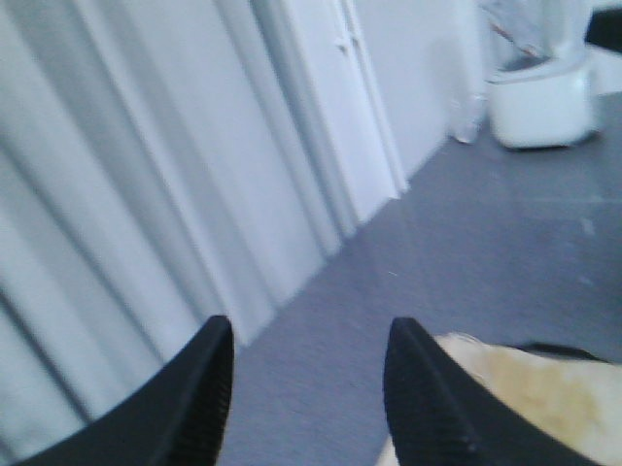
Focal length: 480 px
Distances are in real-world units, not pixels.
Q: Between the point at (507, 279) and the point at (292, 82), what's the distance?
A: Approximately 49.6 centimetres
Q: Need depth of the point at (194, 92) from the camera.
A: Approximately 71.7 centimetres
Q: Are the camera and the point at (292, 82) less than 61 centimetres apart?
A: No
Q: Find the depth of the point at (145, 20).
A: Approximately 65.3 centimetres
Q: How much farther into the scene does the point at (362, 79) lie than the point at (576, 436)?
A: Approximately 54.8 centimetres
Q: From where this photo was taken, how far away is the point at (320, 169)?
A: Approximately 93.8 centimetres
